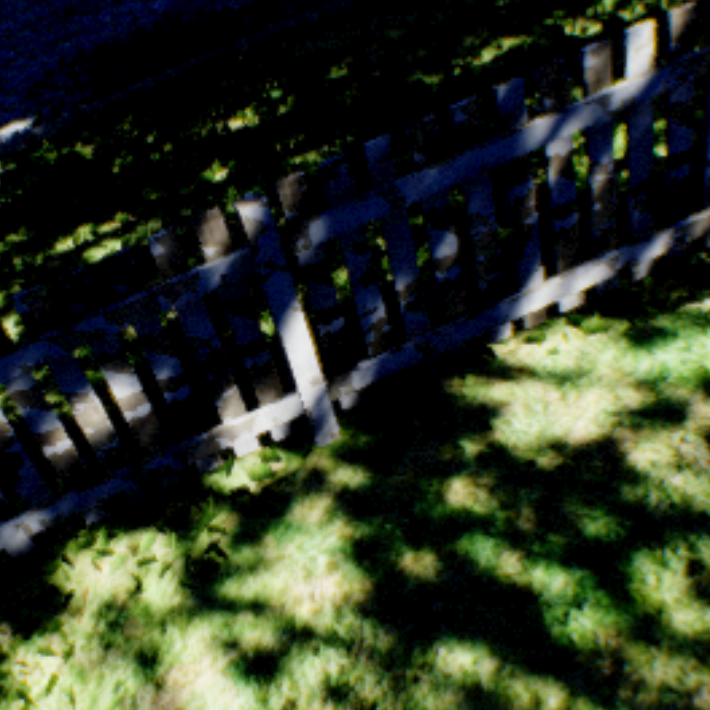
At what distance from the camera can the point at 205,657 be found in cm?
331

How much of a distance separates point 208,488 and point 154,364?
0.75m

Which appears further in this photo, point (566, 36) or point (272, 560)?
point (566, 36)

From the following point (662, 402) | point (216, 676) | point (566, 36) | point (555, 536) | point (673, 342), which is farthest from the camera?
point (566, 36)

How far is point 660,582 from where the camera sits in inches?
128

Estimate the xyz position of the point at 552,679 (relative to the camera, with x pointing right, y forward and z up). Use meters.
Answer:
(0.64, 3.02, -1.10)

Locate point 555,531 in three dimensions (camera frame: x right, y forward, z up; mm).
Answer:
(746, 3499, -693)

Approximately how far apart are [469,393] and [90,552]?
1.93 metres

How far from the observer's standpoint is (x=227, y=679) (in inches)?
127

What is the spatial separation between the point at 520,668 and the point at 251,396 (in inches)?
77.5

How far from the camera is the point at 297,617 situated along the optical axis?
133 inches

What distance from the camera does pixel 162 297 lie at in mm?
3430

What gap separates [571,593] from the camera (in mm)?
3271

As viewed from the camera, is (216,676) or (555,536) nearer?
(216,676)

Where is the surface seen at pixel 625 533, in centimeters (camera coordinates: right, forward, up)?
(98, 343, -68)

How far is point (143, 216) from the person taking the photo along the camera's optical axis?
648 centimetres

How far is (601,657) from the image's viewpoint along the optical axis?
3.06m

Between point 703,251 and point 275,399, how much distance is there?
7.56 feet

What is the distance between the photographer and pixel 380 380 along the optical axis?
4.18 metres

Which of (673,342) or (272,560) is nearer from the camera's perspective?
(272,560)

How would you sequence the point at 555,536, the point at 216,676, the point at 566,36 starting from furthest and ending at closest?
the point at 566,36 → the point at 555,536 → the point at 216,676

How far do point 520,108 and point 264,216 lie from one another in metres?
1.17

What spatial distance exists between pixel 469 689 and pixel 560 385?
62.2 inches
